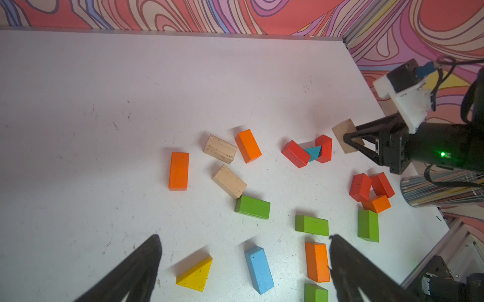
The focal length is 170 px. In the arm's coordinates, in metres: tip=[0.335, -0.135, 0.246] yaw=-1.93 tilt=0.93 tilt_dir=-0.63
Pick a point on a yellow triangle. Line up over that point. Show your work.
Yellow triangle: pixel (194, 277)
Where the gripper would land: (198, 232)
Error right in the picture ≈ -0.003 m
Error up in the picture ≈ -0.057 m
Picture right, in the arm's axes = (cos(yaw), sin(yaw)) = (cos(-1.93), sin(-1.93)) = (-0.352, -0.936)
Picture up, in the arm's axes = (-sin(yaw), cos(yaw)) = (0.936, -0.352)
Move = error right · picture right + error up · picture up = -0.003 · (-0.352, -0.936) + (-0.057) · (0.936, -0.352) = (-0.052, 0.023) m
Goal = tip + move = (0.335, -0.135) + (-0.052, 0.023) = (0.283, -0.112) m
Length of the move = √((-0.052)² + 0.023²) = 0.057 m
Lined up before moving (within 0.02 m)? 0.057 ≥ 0.02, so no
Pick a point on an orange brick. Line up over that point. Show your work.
Orange brick: pixel (249, 149)
Where the gripper would land: (198, 232)
Error right in the picture ≈ 0.087 m
Error up in the picture ≈ 0.148 m
Picture right, in the arm's axes = (cos(yaw), sin(yaw)) = (cos(-1.93), sin(-1.93)) = (-0.352, -0.936)
Picture up, in the arm's axes = (-sin(yaw), cos(yaw)) = (0.936, -0.352)
Move = error right · picture right + error up · picture up = 0.087 · (-0.352, -0.936) + 0.148 · (0.936, -0.352) = (0.108, -0.134) m
Goal = tip + move = (0.335, -0.135) + (0.108, -0.134) = (0.443, -0.269) m
Length of the move = √(0.108² + (-0.134)²) = 0.172 m
Lined up before moving (within 0.02 m)? 0.172 ≥ 0.02, so no
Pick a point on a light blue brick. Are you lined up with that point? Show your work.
Light blue brick: pixel (263, 283)
Where the gripper would land: (198, 232)
Error right in the picture ≈ 0.108 m
Error up in the picture ≈ -0.073 m
Picture right, in the arm's axes = (cos(yaw), sin(yaw)) = (cos(-1.93), sin(-1.93)) = (-0.352, -0.936)
Picture up, in the arm's axes = (-sin(yaw), cos(yaw)) = (0.936, -0.352)
Move = error right · picture right + error up · picture up = 0.108 · (-0.352, -0.936) + (-0.073) · (0.936, -0.352) = (-0.106, -0.075) m
Goal = tip + move = (0.335, -0.135) + (-0.106, -0.075) = (0.229, -0.210) m
Length of the move = √((-0.106)² + (-0.075)²) = 0.130 m
Lined up (within 0.02 m)? 0.130 ≥ 0.02, so no
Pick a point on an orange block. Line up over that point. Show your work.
Orange block: pixel (179, 169)
Where the gripper would land: (198, 232)
Error right in the picture ≈ -0.045 m
Error up in the picture ≈ 0.094 m
Picture right, in the arm's axes = (cos(yaw), sin(yaw)) = (cos(-1.93), sin(-1.93)) = (-0.352, -0.936)
Picture up, in the arm's axes = (-sin(yaw), cos(yaw)) = (0.936, -0.352)
Move = error right · picture right + error up · picture up = -0.045 · (-0.352, -0.936) + 0.094 · (0.936, -0.352) = (0.104, 0.009) m
Goal = tip + move = (0.335, -0.135) + (0.104, 0.009) = (0.439, -0.126) m
Length of the move = √(0.104² + 0.009²) = 0.104 m
Lined up before moving (within 0.02 m)? 0.104 ≥ 0.02, so no
